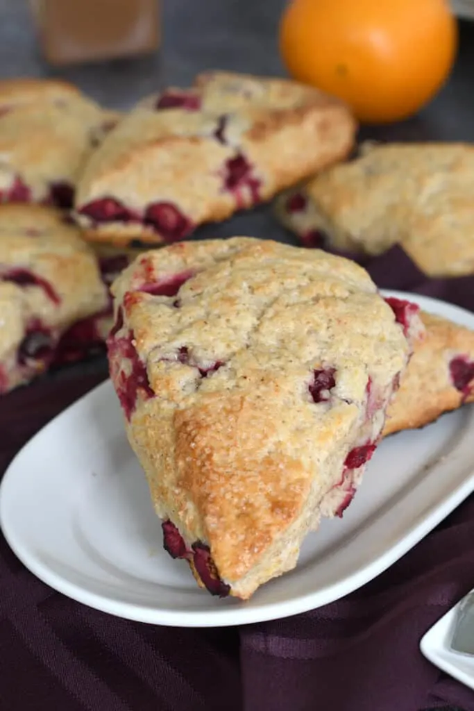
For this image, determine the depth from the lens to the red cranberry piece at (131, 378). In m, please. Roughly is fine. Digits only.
0.35
